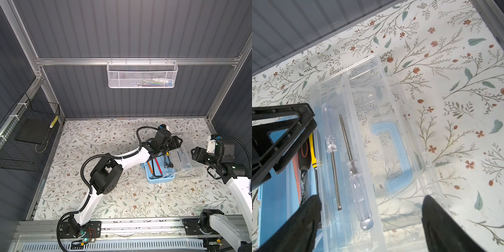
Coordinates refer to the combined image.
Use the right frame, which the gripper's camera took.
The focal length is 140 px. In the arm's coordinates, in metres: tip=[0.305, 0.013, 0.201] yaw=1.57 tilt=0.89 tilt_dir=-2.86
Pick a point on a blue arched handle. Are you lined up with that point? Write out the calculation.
Blue arched handle: pixel (400, 149)
Where the gripper would land if lowered straight down: (402, 189)
Offset right in the picture ≈ 0.003 m
Offset up in the picture ≈ 0.070 m
Picture right, in the arm's axes = (cos(yaw), sin(yaw)) = (cos(1.57), sin(1.57)) = (0.001, 1.000)
Picture up, in the arm's axes = (-sin(yaw), cos(yaw)) = (-1.000, 0.001)
Move = offset right × picture right + offset up × picture up = 0.003 × (0.001, 1.000) + 0.070 × (-1.000, 0.001) = (-0.070, 0.003) m
Goal = tip + move = (0.305, 0.013) + (-0.070, 0.003) = (0.235, 0.016) m
Length of the move = √((-0.070)² + 0.003²) = 0.070 m
Lined up (within 0.02 m)? 0.070 ≥ 0.02, so no
